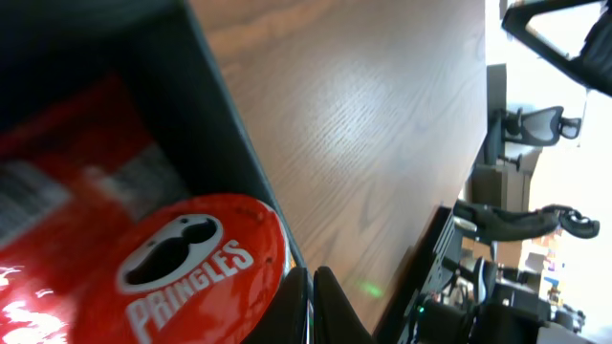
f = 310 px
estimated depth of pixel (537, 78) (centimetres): 302.6
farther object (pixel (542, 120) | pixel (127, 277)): pixel (542, 120)
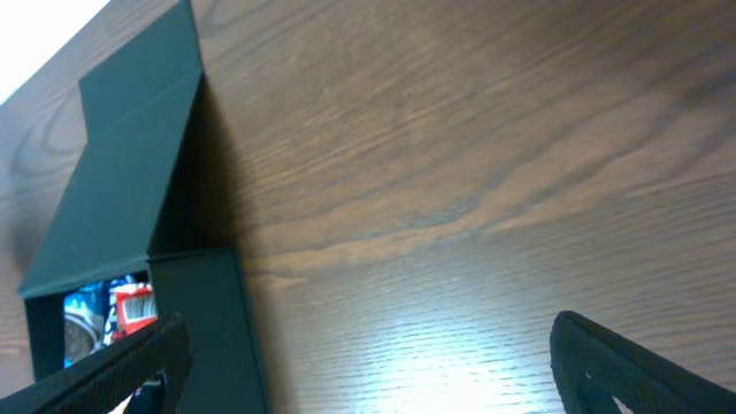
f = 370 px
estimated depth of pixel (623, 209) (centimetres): 19.6
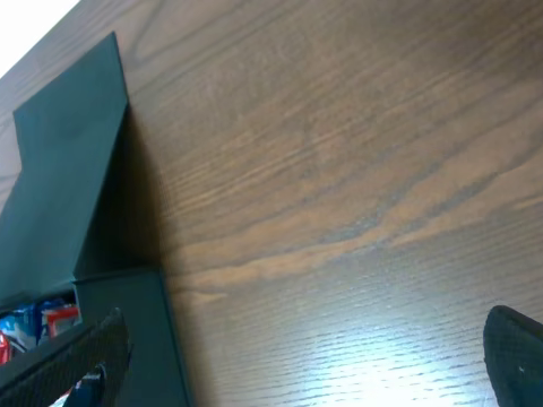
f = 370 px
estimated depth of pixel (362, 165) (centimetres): 24.5
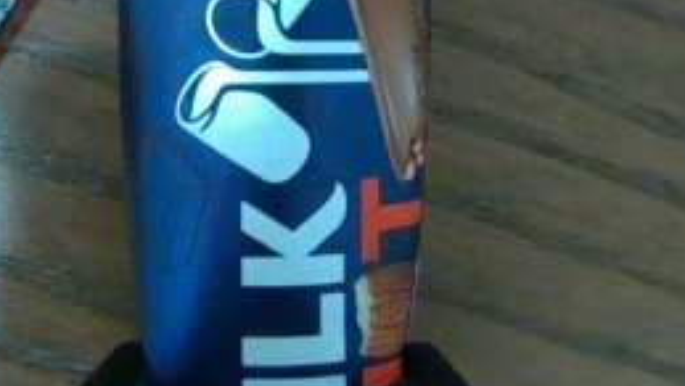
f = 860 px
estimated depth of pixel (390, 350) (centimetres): 8.2
